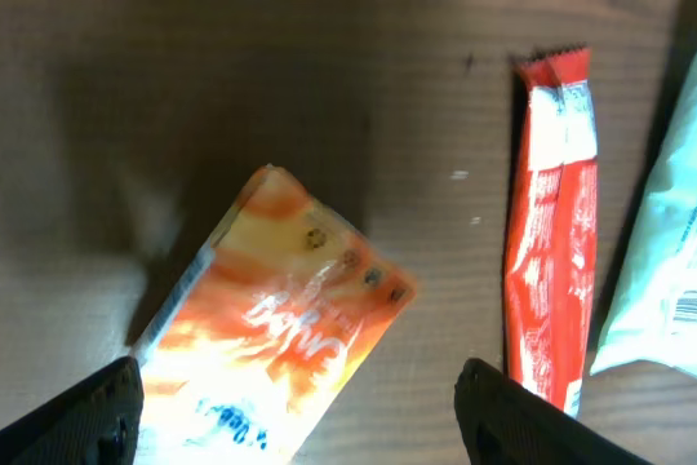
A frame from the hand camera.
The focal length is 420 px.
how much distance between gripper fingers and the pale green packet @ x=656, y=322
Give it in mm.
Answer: That's about 150 mm.
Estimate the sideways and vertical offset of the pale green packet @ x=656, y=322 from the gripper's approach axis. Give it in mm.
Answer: It's 137 mm right and 27 mm down in the gripper's frame.
